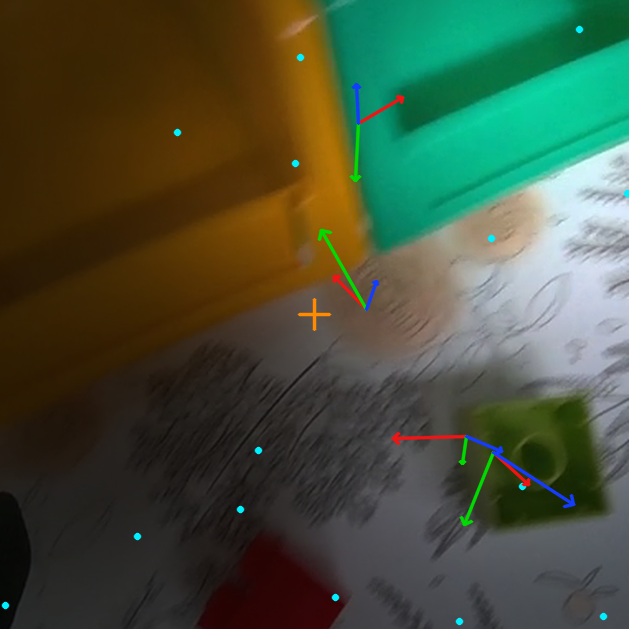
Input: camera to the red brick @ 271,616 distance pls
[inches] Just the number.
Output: 6
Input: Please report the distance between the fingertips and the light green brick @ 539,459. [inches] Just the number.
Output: 4
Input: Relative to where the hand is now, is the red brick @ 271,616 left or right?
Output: left
